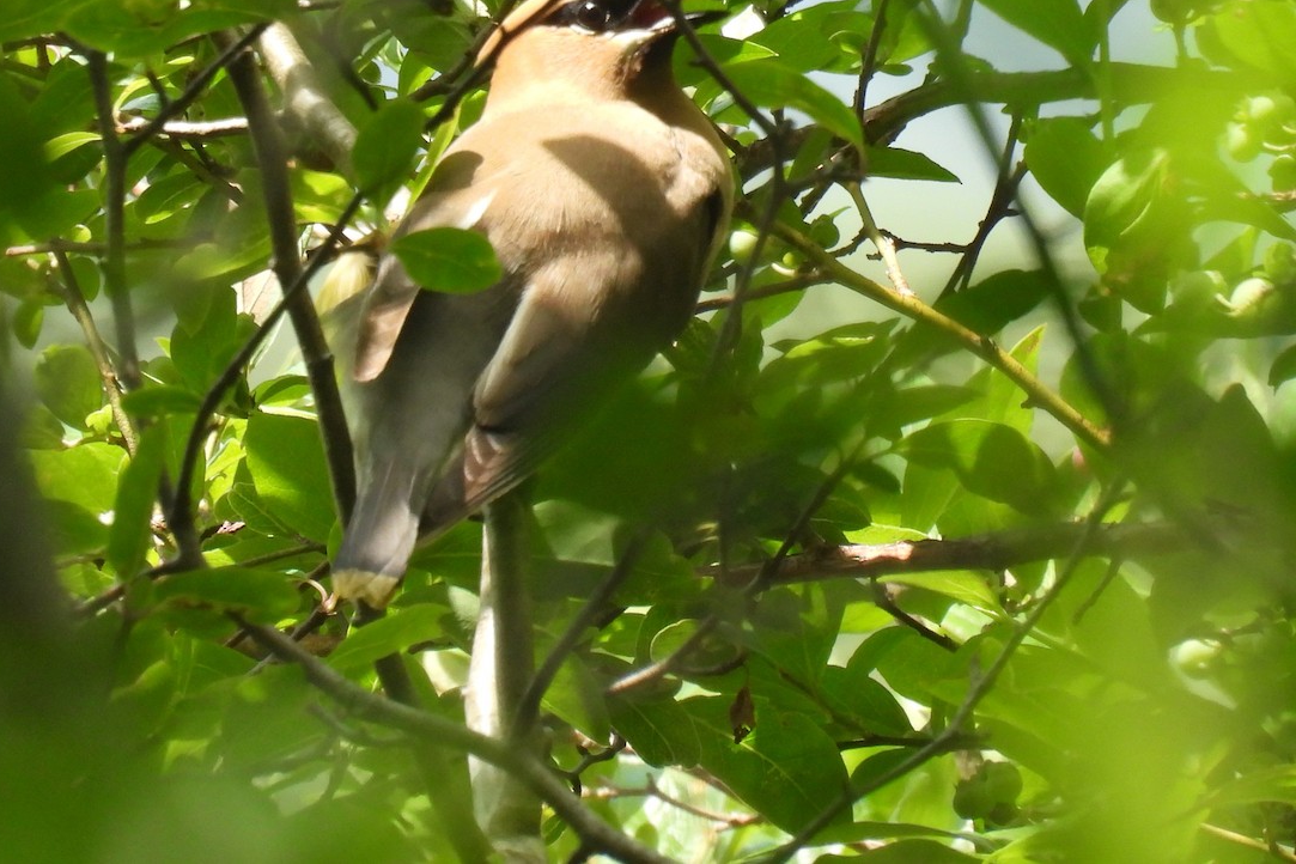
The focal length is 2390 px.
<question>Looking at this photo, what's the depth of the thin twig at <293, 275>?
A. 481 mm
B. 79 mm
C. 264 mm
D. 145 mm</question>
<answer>A</answer>
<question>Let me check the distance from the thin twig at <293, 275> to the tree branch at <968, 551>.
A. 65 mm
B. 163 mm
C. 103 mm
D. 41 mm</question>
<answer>B</answer>
